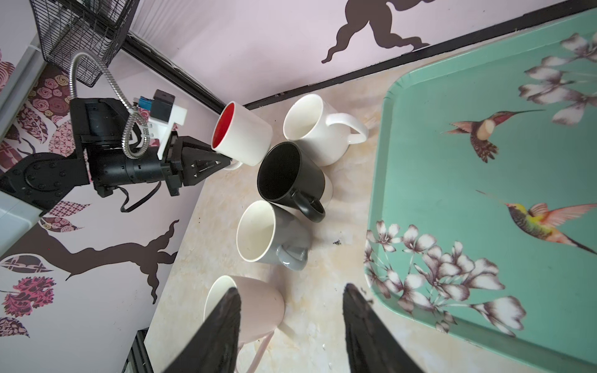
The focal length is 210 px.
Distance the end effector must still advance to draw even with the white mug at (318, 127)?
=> 9.6 inches.
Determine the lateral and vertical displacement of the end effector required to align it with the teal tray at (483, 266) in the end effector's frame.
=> Right: 7.5 inches, then down: 3.0 inches.
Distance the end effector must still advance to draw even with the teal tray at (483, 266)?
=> 3.2 inches.
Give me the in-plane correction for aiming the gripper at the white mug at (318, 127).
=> Right: 1.8 inches, then up: 0.4 inches.
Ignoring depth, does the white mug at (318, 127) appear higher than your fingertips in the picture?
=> Yes.
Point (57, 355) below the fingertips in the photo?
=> Yes.
